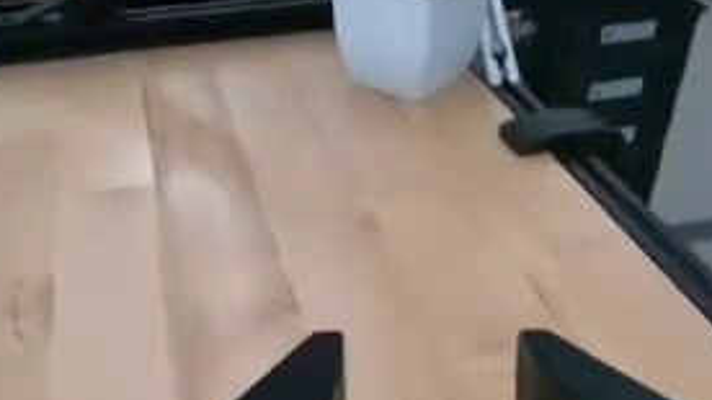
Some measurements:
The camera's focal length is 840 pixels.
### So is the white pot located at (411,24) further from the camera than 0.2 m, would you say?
Yep.

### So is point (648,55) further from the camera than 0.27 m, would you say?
Yep.

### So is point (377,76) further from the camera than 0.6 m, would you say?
Nope.

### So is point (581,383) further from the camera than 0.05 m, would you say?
Yep.

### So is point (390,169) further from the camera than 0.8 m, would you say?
Nope.

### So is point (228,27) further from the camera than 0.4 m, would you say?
Yep.

